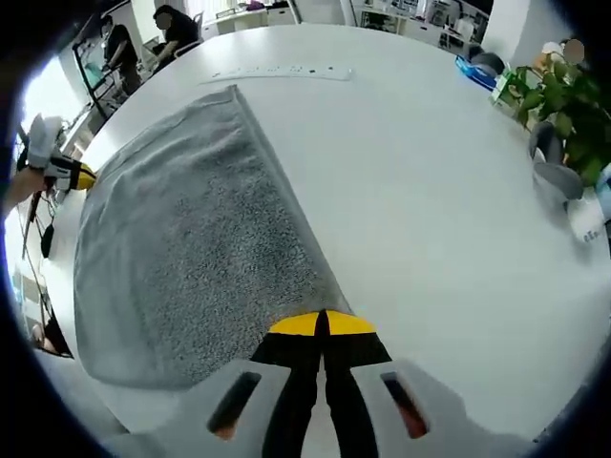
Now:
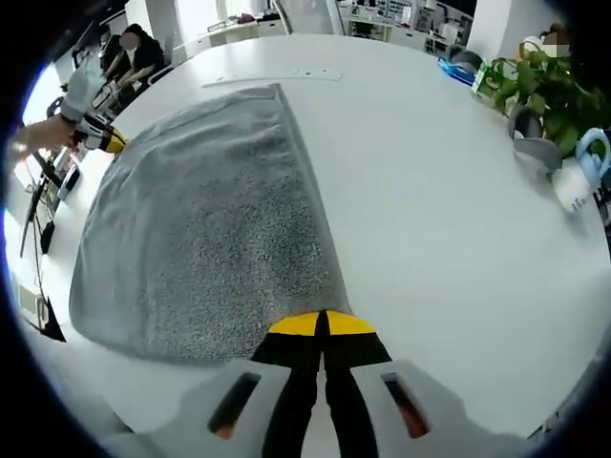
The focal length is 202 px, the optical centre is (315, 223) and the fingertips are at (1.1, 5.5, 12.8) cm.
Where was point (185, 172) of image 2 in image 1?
[156, 195]
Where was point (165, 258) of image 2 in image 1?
[155, 286]
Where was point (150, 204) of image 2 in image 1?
[130, 235]
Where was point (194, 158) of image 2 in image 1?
[162, 179]
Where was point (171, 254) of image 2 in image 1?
[159, 282]
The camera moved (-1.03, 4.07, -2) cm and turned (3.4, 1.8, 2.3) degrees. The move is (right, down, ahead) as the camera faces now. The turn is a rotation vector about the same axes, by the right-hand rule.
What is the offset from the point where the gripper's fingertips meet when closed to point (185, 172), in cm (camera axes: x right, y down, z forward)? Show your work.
In image 1: (156, 195)
Lens distortion: too large to triangulate
Depth by eye ≈ 18.1 cm
Right of the camera ≈ -14.1 cm
Down from the camera ≈ -5.5 cm
Offset = (right, down, depth) - fingertips = (-14.1, -5.5, 18.1) - (1.1, 5.5, 12.8) = (-15.2, -11.0, 5.3) cm
If I closed now, would that point be between the fingertips? no
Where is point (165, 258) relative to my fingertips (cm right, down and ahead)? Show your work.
In image 1: (155, 286)
Lens distortion: too large to triangulate
Depth by eye ≈ 13.8 cm
Right of the camera ≈ -13.1 cm
Down from the camera ≈ 3.1 cm
Offset = (right, down, depth) - fingertips = (-13.1, 3.1, 13.8) - (1.1, 5.5, 12.8) = (-14.2, -2.4, 1.0) cm
If I closed now, would that point be between the fingertips? no
